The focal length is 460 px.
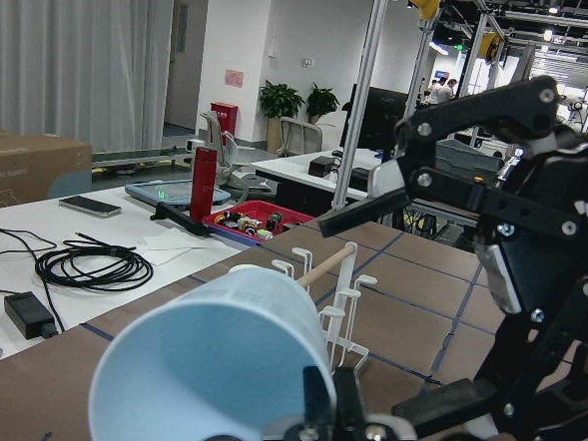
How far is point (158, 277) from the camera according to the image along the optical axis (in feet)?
3.36

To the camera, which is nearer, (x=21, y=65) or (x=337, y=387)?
(x=337, y=387)

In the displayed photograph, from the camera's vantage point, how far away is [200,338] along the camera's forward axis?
20.6 centimetres

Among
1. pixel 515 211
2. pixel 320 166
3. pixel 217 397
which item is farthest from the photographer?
pixel 320 166

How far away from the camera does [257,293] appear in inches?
6.51

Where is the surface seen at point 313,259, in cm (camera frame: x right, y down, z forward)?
(4.7, 9.2, 107.9)

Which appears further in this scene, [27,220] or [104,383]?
[27,220]

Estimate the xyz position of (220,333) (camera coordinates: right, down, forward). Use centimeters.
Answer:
(-3.4, 5.2, 21.3)

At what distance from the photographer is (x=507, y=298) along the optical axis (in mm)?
188

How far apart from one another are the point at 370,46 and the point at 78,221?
949mm

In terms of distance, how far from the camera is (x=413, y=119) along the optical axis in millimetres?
178

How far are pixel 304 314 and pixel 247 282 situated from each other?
0.03m

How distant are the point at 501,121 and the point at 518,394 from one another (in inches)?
4.39

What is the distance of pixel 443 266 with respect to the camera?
3.880 ft

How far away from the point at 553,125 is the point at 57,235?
117.8cm

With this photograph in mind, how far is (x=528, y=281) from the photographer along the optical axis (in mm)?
186

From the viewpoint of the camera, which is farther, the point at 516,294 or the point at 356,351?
the point at 356,351

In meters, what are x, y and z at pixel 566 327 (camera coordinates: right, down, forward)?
(0.110, 0.043, 0.184)

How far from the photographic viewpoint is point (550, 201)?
0.603ft

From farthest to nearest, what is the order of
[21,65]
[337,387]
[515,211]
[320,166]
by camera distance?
[21,65], [320,166], [515,211], [337,387]

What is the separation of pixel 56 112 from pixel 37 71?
0.33 meters

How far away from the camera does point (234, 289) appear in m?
0.17

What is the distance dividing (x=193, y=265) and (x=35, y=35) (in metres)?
3.17
